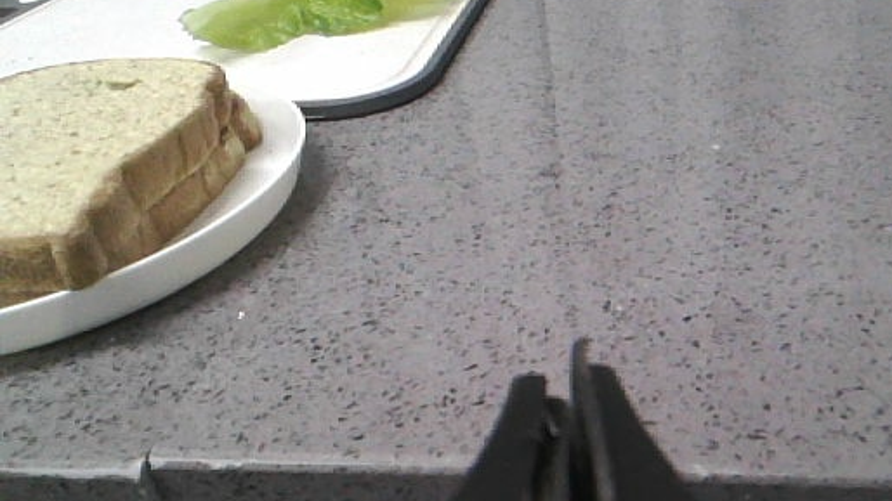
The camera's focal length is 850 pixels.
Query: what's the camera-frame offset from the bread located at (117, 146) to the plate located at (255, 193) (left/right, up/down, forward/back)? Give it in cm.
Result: 4.3 to the right, 1.5 down and 0.4 forward
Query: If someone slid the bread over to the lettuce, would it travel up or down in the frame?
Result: up
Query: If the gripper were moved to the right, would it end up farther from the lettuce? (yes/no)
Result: yes
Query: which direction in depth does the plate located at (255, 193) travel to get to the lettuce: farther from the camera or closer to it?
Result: farther
